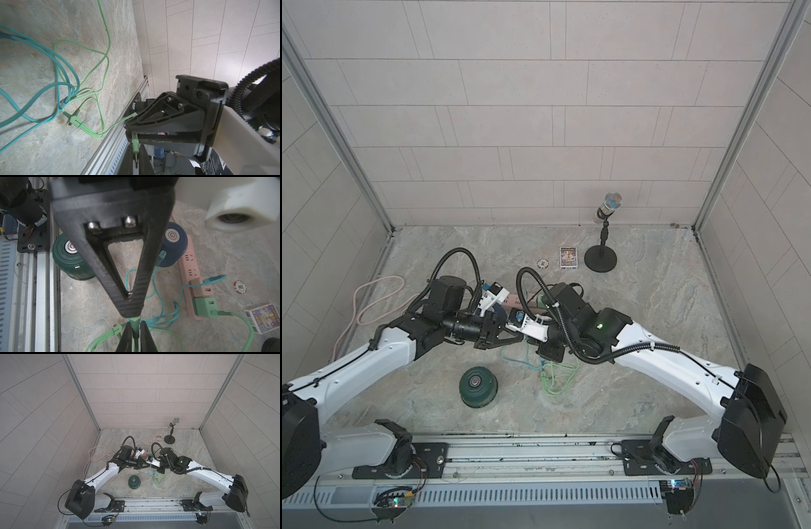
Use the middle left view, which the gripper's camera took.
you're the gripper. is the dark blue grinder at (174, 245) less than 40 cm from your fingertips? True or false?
True.
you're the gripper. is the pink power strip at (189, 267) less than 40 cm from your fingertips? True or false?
True.
